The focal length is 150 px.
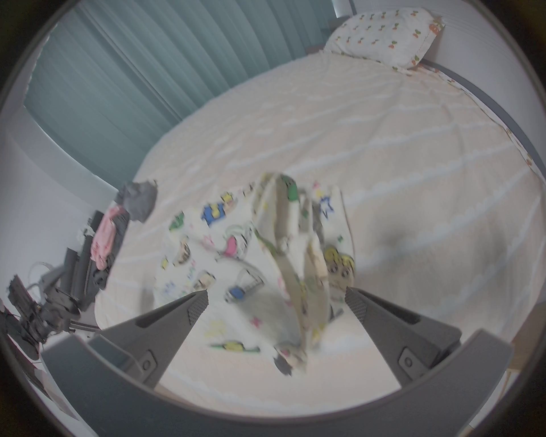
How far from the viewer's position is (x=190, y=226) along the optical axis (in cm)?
21.2

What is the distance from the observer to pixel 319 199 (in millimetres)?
169

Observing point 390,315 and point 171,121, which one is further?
point 171,121

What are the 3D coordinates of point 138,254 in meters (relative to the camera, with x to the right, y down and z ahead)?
(-0.401, 0.107, 0.338)

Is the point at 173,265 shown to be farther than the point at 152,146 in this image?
No

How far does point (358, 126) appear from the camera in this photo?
8.39 inches

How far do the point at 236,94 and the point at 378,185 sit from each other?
875 millimetres

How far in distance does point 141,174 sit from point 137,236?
0.708 m

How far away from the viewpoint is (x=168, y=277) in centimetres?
19.9

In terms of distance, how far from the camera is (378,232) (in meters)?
0.144

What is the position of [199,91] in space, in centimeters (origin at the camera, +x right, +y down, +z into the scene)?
(-65.3, -113.2, 96.8)

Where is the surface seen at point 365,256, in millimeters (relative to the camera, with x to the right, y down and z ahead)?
(99, 40, 140)

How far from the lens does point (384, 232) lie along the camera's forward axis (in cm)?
14.0

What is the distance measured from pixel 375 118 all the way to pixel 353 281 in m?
0.282

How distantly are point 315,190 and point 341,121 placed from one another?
0.183 metres

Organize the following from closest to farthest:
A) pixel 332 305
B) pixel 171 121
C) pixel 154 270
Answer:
1. pixel 332 305
2. pixel 154 270
3. pixel 171 121

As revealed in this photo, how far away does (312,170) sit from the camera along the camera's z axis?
21.0 centimetres

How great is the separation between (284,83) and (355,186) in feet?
1.850

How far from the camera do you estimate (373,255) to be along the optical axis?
0.137 m

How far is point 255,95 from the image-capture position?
1.626 ft

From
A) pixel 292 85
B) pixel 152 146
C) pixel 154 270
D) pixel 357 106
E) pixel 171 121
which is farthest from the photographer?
pixel 152 146

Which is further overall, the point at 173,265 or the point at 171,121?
the point at 171,121

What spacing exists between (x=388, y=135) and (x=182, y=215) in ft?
1.233
